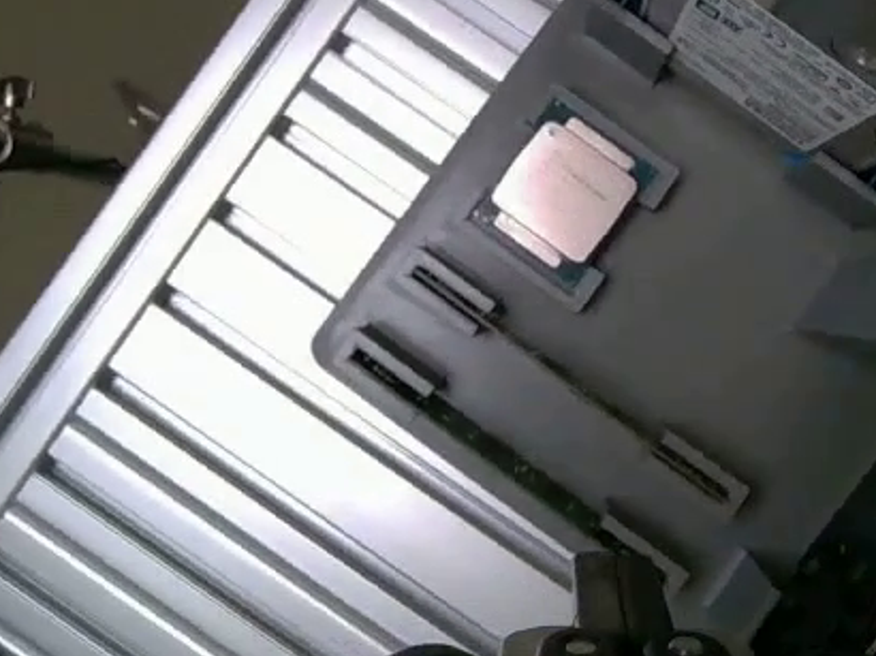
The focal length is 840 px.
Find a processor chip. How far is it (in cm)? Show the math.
Pixel: (565, 189)
Edge pixels: (525, 246), (603, 139)
Span in the image = √((603 − 525)² + (246 − 139)²) = 132 px
Physical span ≈ 4.8 cm
Depth = focal length × physical span ÷ span in the image = 840 × 4.8 ÷ 132 = 30.5 cm
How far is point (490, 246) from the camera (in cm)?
30.7
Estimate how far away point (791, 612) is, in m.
0.272
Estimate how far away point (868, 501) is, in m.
0.279
